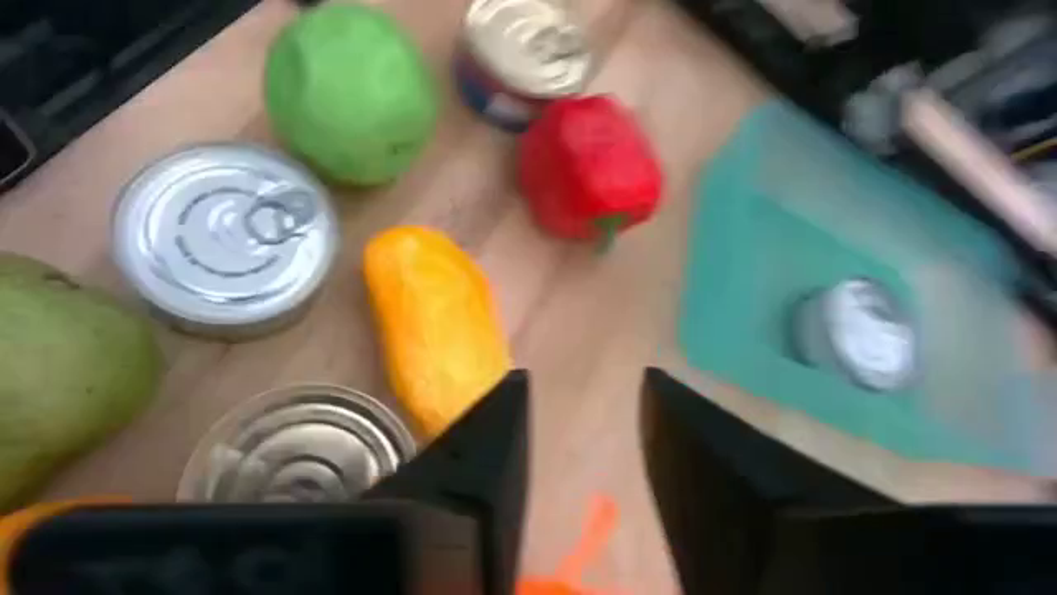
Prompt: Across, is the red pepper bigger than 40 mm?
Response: Yes

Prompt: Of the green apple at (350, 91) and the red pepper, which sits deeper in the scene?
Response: The red pepper

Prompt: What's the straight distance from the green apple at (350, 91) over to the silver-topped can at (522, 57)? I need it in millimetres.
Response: 118 mm

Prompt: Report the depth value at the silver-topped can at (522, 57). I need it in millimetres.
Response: 309 mm

